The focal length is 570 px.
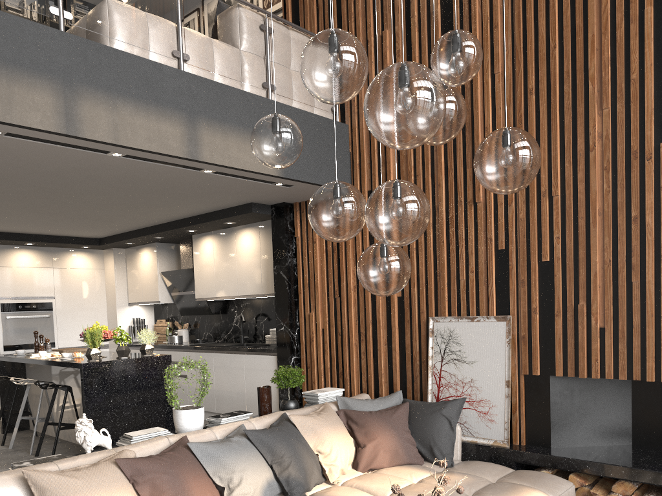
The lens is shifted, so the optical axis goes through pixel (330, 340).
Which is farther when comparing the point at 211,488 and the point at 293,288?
the point at 293,288

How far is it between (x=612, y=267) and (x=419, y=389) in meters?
1.83

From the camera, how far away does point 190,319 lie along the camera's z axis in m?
8.05

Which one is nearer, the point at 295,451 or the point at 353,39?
the point at 353,39

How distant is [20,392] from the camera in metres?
6.69

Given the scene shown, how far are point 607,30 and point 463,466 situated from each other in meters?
3.08

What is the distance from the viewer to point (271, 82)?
4683 millimetres

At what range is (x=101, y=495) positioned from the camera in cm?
277

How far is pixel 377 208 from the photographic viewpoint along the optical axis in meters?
1.98

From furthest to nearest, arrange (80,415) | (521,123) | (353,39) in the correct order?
(80,415)
(521,123)
(353,39)

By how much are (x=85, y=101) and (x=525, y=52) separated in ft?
10.0

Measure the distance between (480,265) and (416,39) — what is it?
6.47ft

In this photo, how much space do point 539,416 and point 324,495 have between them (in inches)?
70.8

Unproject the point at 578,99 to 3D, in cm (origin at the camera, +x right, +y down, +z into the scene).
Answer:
(170, -165, 387)

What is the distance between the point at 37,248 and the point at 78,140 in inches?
193

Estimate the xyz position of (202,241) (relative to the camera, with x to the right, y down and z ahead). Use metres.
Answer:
(-1.60, -1.23, 7.03)

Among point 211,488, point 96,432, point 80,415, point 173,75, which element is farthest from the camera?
point 80,415

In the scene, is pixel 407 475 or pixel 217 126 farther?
pixel 217 126

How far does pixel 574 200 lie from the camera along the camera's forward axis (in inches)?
156

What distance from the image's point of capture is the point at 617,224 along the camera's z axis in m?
3.78

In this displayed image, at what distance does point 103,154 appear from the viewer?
12.5 feet

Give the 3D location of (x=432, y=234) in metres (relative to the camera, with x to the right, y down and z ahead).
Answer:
(0.85, -0.88, 4.73)

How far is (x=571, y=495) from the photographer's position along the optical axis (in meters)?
3.68
